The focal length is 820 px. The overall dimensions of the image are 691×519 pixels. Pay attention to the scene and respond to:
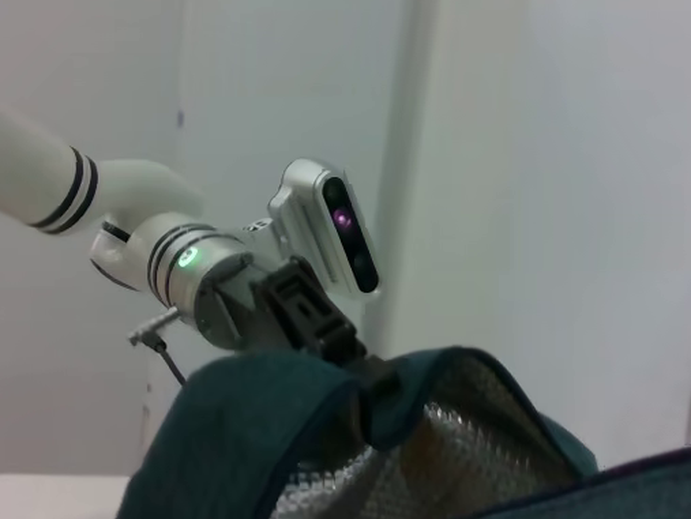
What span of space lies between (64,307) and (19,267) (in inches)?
4.21

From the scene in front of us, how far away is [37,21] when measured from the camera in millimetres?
1367

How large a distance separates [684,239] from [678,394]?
128 mm

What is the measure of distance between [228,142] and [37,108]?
328 mm

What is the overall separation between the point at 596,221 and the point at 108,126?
92.5 centimetres

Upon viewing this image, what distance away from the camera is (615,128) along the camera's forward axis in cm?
75.4

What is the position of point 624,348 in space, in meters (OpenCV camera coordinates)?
(0.250, 0.079, 0.740)

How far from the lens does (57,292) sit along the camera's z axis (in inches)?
60.74

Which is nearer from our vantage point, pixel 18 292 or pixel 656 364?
pixel 656 364

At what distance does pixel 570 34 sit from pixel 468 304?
36.8cm

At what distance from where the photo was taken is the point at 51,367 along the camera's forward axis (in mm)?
1578

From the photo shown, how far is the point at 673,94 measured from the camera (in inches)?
26.61

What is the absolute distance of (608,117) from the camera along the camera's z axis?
2.507 ft

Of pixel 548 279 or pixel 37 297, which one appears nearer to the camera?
pixel 548 279

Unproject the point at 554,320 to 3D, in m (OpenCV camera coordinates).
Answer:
(0.216, 0.064, 0.856)

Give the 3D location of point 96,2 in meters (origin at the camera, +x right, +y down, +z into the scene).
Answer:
(-0.411, -0.425, 1.371)

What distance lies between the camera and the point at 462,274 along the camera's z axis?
107.7 centimetres

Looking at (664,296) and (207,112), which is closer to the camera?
(664,296)

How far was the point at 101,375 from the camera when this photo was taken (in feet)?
5.24

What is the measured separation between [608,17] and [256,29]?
70.6 cm

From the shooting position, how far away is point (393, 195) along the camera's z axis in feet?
4.46
